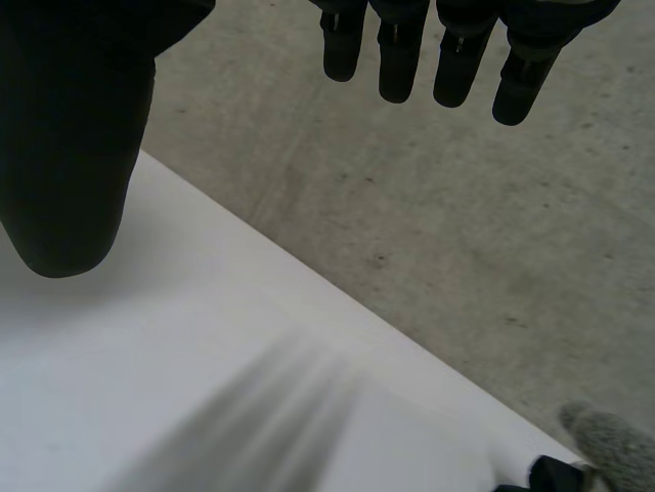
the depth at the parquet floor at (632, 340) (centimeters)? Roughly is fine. Parquet floor not found
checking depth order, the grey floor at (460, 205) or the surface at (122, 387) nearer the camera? The surface at (122, 387)
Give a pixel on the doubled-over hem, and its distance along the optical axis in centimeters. No doubled-over hem visible
